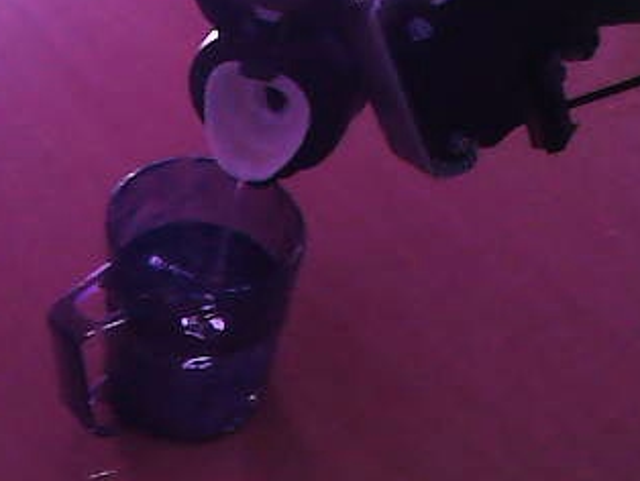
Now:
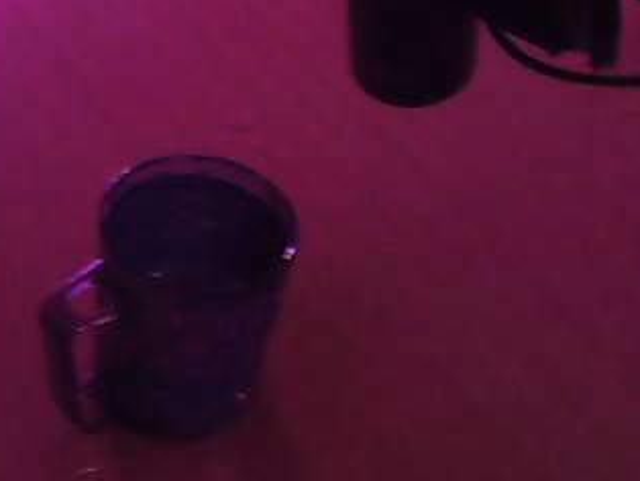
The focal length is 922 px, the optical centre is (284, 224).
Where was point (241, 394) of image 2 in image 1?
[251, 396]
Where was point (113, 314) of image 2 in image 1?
[121, 317]
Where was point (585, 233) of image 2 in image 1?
[593, 229]
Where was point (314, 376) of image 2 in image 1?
[324, 376]
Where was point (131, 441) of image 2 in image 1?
[142, 444]
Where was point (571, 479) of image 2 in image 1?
[583, 476]
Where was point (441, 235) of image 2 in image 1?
[448, 234]
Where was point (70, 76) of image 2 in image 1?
[75, 81]
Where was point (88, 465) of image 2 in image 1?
[100, 469]
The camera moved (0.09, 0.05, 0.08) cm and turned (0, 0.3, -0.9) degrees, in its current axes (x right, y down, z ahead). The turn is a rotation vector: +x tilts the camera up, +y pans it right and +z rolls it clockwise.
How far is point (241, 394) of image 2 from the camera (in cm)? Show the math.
Same point in image 1: (251, 396)
Lens distortion: small
With the camera's turn undone = (251, 396) rotated by (0, -0.3, 0.9) degrees = (243, 395)
Shift in x = 243 - 241 = 2 px, too small to triangulate
Depth ~ 40.4 cm
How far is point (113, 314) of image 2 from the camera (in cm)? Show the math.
Same point in image 1: (121, 317)
Lens distortion: small
With the camera's turn undone = (121, 317) rotated by (0, -0.3, 0.9) degrees = (115, 314)
Shift in x = 115 - 113 = 2 px, too small to triangulate
Depth ~ 35.9 cm
